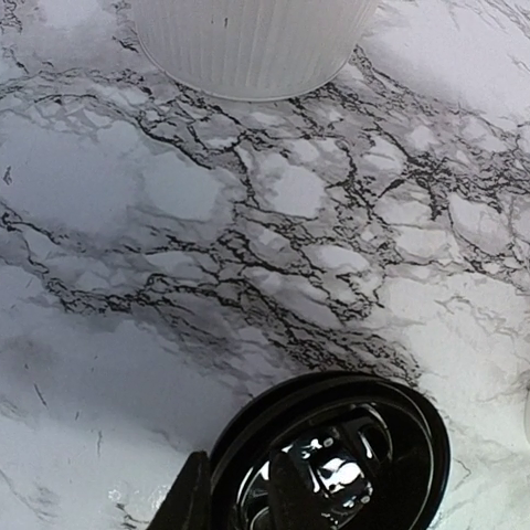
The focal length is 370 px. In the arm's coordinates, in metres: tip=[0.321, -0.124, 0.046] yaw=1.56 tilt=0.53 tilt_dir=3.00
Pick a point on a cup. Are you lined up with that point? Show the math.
Cup: pixel (246, 50)
Where the gripper would land: (238, 464)
Gap right in the image ≈ 0.007 m
Gap up in the image ≈ 0.130 m
Image right, in the arm's axes = (cos(yaw), sin(yaw)) = (cos(1.56), sin(1.56)) = (0.011, 1.000)
Image up, in the arm's axes = (-sin(yaw), cos(yaw)) = (-1.000, 0.011)
Move = gap right · image right + gap up · image up = 0.007 · (0.011, 1.000) + 0.130 · (-1.000, 0.011) = (-0.130, 0.008) m
Goal = tip + move = (0.321, -0.124) + (-0.130, 0.008) = (0.191, -0.116) m
Length of the move = √((-0.130)² + 0.008²) = 0.130 m
Lined up (within 0.02 m)? 0.130 ≥ 0.02, so no
